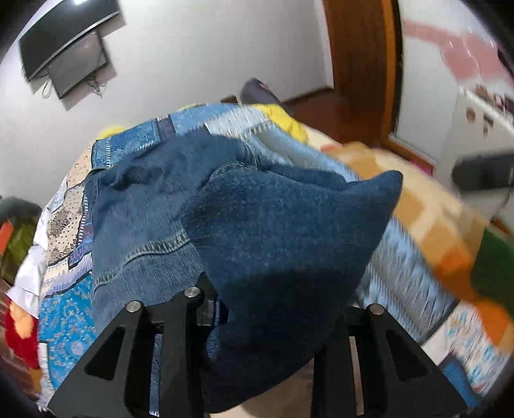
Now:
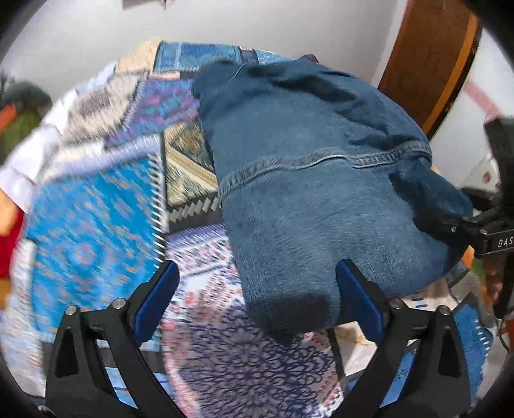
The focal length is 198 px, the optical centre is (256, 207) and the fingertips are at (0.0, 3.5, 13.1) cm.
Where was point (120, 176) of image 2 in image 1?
[80, 289]
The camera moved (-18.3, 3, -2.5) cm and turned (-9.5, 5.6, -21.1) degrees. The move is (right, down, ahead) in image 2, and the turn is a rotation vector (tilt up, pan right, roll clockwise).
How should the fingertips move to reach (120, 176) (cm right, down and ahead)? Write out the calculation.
Match in image 1: (80, 289)
Lens distortion: too large to triangulate
Depth ≈ 23.9 cm
Right of the camera ≈ -20.1 cm
Down from the camera ≈ -4.6 cm
From the fingertips = (right, down, depth) - fingertips = (-20.1, -4.6, 23.9) - (0.0, 3.5, 13.1) = (-20.1, -8.1, 10.8) cm
Between the fingers? no
